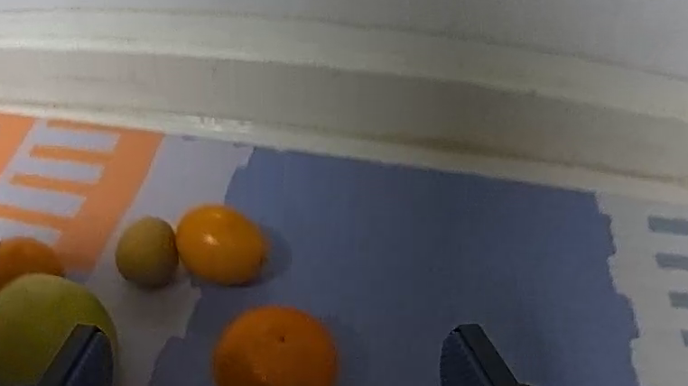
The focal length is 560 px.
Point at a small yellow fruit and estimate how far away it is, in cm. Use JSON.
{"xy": [144, 252], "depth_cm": 21.6}
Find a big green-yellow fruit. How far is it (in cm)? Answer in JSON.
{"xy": [34, 314], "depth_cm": 16.4}
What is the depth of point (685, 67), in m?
0.258
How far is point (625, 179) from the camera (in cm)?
28.1
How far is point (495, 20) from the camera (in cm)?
27.4
